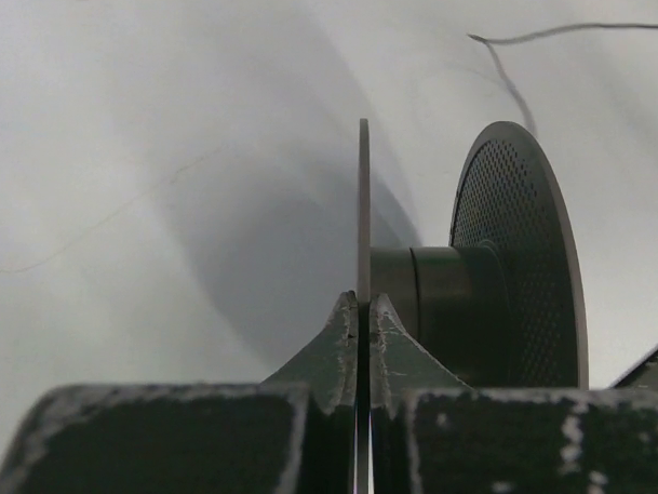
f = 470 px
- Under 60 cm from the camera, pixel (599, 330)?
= Yes.
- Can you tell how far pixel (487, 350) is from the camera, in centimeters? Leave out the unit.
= 19
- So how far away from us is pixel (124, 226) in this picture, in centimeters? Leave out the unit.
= 33
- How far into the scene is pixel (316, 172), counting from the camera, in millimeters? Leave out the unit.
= 345
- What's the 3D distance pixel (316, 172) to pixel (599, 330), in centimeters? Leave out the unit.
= 25
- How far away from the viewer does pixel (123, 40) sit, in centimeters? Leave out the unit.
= 35
